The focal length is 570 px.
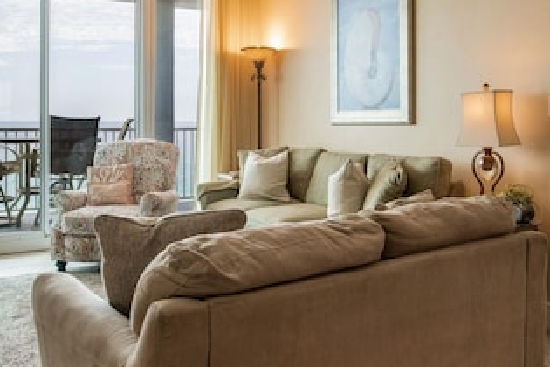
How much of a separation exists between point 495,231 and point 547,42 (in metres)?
1.63

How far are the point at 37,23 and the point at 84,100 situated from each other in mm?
759

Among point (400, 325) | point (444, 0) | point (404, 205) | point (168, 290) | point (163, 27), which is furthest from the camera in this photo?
point (163, 27)

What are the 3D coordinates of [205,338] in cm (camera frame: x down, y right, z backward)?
(32, -14, -123)

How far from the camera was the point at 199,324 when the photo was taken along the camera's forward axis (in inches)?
48.0

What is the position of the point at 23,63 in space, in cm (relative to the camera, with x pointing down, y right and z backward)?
(-103, -214, -490)

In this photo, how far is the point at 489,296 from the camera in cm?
174

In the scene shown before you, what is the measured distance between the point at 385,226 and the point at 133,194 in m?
3.28

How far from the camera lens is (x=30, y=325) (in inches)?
126

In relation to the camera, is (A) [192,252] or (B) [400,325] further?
(B) [400,325]

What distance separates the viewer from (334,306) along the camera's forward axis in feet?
4.64

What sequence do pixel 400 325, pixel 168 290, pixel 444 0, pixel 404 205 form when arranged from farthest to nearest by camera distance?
pixel 444 0
pixel 404 205
pixel 400 325
pixel 168 290

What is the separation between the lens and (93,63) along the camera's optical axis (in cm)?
519

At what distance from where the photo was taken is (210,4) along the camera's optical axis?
538 centimetres

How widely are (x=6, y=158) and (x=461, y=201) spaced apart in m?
4.66

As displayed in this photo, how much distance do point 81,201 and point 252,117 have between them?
1989 millimetres

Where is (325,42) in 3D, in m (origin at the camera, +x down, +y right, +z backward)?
(-1.21, 0.44, -4.81)

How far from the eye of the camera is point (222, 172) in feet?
18.1

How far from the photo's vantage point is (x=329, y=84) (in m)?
4.79

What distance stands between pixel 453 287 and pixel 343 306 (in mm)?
406

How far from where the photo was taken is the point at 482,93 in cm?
305

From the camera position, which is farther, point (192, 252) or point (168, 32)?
point (168, 32)
